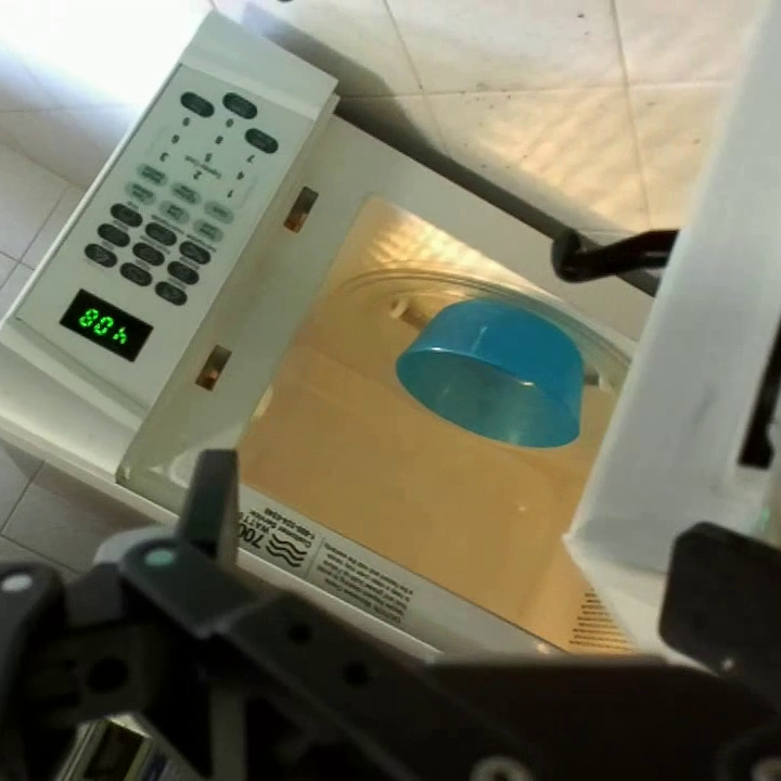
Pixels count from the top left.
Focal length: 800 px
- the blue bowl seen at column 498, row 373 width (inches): 4
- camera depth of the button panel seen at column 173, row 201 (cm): 39
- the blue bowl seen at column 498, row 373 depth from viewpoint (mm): 467
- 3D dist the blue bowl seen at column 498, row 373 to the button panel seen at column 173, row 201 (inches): 8
